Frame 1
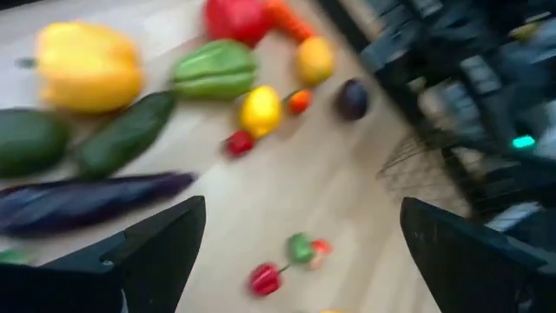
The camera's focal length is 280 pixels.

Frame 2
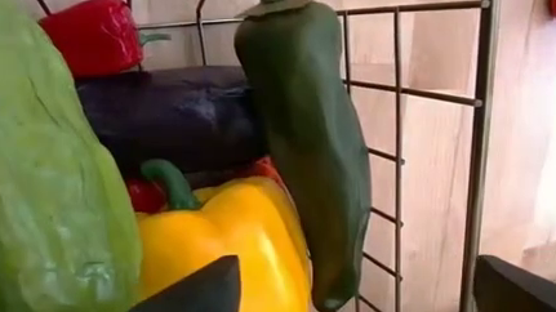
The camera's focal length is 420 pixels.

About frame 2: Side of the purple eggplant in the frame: left.
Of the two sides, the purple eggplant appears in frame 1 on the left.
